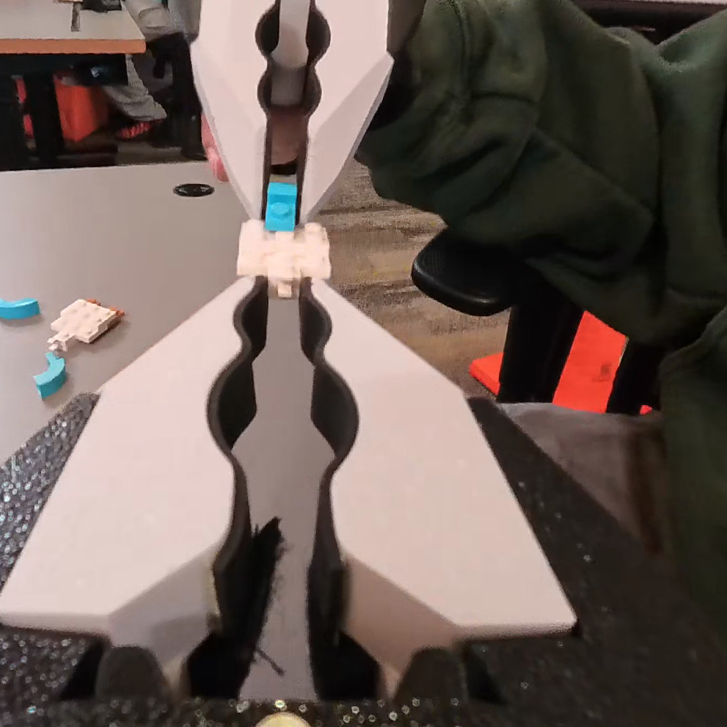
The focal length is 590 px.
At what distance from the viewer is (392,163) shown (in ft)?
1.038

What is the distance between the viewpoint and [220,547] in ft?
0.231

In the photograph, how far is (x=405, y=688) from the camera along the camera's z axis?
6.0cm

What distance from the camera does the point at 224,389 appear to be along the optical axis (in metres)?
0.097

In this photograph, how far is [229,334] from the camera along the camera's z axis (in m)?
0.108

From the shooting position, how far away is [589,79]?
0.312m

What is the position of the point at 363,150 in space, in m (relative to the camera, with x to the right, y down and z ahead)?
(-0.004, -0.113, 0.311)

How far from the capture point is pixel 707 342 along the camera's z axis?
0.982 ft

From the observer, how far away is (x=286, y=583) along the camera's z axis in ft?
0.658

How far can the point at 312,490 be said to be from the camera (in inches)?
9.28

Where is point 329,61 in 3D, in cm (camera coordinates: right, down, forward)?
(-1.3, -9.3, 17.9)
